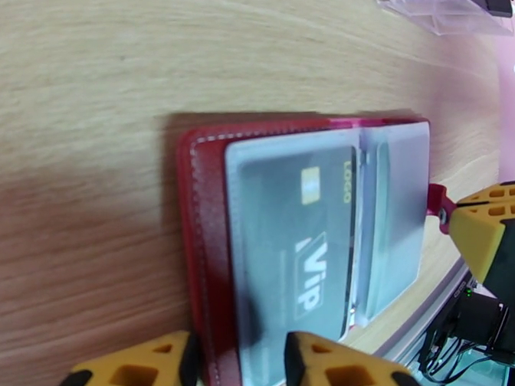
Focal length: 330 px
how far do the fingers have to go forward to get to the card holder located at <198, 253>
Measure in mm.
8 mm
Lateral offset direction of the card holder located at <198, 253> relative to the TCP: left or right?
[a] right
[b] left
[b]
